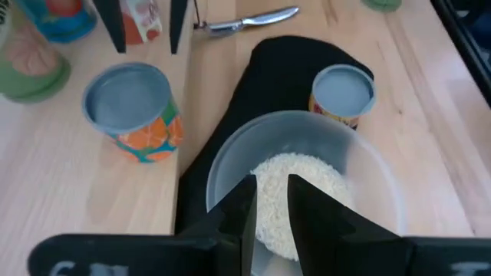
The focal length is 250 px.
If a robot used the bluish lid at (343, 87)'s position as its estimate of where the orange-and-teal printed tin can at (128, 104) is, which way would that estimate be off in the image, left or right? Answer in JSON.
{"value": "right"}
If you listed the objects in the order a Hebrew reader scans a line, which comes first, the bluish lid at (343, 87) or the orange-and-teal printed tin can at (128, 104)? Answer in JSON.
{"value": "the bluish lid"}
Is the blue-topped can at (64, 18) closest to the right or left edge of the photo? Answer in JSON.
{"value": "left"}
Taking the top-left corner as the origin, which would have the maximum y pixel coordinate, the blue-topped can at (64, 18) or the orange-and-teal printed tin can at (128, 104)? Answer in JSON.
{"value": "the orange-and-teal printed tin can"}
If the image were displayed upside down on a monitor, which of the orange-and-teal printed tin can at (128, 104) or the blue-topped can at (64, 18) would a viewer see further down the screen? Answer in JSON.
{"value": "the blue-topped can"}
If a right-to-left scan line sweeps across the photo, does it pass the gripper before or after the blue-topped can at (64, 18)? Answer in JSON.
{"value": "before"}
